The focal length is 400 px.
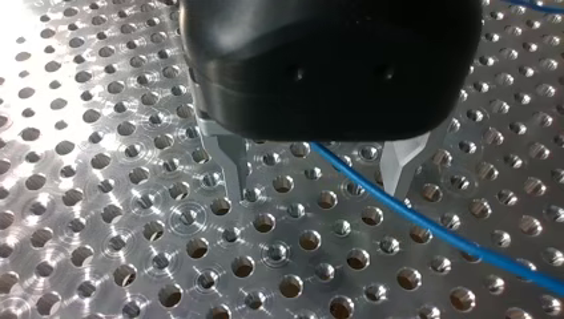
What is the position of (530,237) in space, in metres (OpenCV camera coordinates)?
(0.099, 0.026, 0.164)

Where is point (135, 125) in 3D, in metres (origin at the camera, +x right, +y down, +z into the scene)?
(-0.073, -0.022, 0.196)

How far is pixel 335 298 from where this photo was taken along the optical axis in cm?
15.2

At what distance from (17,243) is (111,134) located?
2.38 inches

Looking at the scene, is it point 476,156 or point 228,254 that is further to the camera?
point 476,156

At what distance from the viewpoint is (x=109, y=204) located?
17.3 centimetres

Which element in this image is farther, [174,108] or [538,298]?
[174,108]

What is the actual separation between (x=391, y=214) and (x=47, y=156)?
0.157 metres

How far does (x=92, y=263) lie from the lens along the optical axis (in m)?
0.160

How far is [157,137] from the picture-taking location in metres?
0.192

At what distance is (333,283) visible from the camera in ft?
0.508

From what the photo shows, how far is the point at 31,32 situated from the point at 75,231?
0.135m

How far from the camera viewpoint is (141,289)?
0.154 metres

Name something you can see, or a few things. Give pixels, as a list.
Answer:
- cable (452, 235)

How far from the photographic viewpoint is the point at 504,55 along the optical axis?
0.220 meters

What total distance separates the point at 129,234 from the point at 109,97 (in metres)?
0.078

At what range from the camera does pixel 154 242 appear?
0.164m

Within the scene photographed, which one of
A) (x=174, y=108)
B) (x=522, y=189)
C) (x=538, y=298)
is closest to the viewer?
(x=538, y=298)
